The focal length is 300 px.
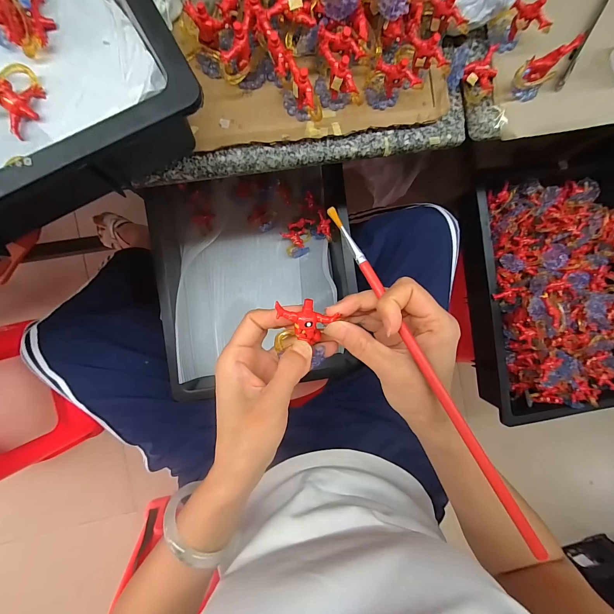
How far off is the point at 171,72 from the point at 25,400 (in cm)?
143.8

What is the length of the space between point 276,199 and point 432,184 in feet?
2.19

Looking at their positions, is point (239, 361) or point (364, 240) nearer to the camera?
point (239, 361)

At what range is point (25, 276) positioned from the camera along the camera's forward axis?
120.4 cm

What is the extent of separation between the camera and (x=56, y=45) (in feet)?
0.92

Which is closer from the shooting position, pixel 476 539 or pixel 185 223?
pixel 476 539

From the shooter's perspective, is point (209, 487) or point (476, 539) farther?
point (476, 539)

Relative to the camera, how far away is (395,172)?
101.9cm

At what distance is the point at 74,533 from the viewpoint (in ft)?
4.63

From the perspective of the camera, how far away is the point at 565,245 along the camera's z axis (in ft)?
1.72

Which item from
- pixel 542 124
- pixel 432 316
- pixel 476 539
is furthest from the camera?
pixel 542 124

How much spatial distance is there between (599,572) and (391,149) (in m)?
1.77

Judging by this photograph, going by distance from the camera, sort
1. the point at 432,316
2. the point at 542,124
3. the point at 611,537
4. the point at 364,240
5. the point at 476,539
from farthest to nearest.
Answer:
the point at 611,537 > the point at 364,240 > the point at 542,124 > the point at 476,539 > the point at 432,316

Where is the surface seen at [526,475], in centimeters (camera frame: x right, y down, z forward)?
(93.3, 71.2, 126.4)

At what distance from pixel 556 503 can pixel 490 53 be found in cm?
167.9

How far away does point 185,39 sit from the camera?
298mm

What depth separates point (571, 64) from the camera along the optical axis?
332 mm

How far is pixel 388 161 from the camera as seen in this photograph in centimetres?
102.6

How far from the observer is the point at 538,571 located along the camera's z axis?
253 millimetres

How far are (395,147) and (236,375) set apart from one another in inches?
11.81

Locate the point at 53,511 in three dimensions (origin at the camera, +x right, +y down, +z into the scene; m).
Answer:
(-1.150, 0.926, 1.351)

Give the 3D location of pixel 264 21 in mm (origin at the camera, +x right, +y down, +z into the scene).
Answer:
(-38, -254, 265)

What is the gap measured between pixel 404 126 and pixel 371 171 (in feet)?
2.53
